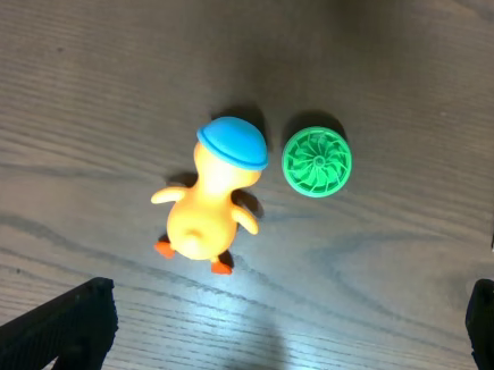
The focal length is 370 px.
How far do the fingertips need to slide left or right to match up with the small orange-yellow duck (cm)?
Left 5.4 centimeters
In the direction the gripper is pointing, how far off is the round green ribbed disc (cm)?
17.5 centimeters
Is the small orange-yellow duck still farther away than 7 centimeters along the line the tool tip is pointing?
Yes
Estimate the left/right move needed to align the gripper with the round green ribbed disc. [cm]
Right 2.4 centimeters
